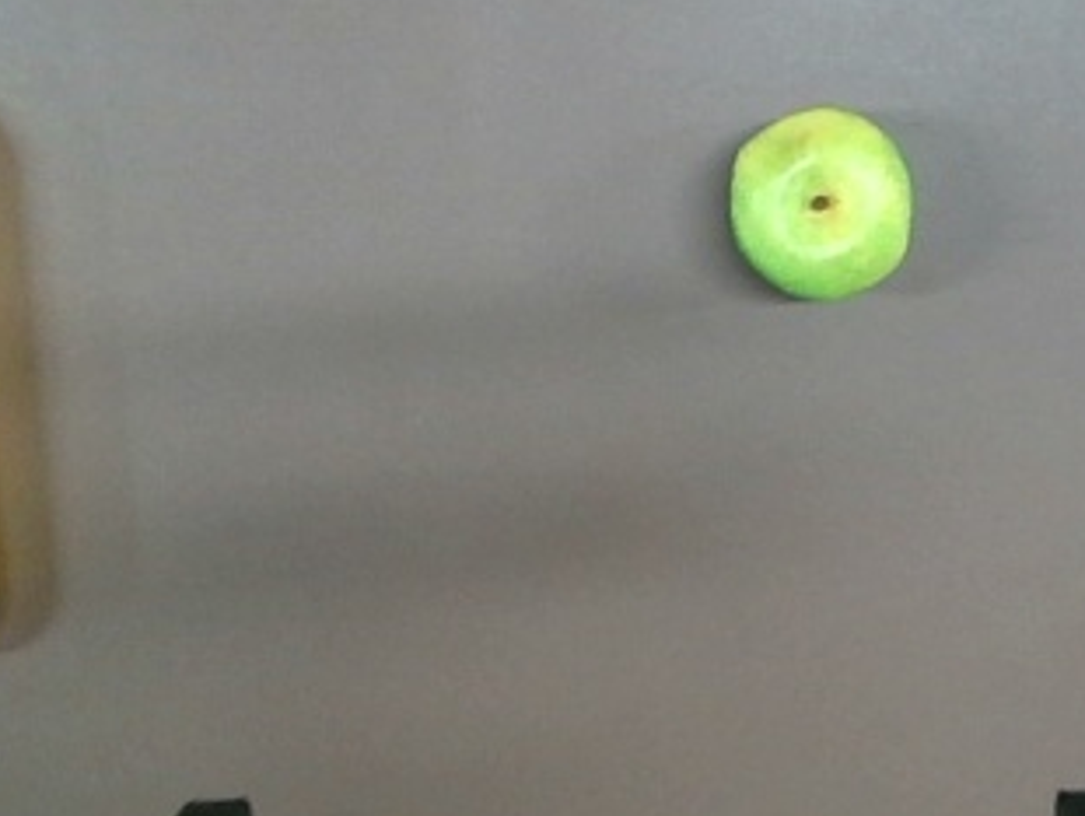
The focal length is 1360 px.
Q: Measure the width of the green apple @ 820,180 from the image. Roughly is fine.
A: Roughly 7 centimeters.
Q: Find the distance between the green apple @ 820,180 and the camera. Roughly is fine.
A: I'd estimate 54 centimeters.
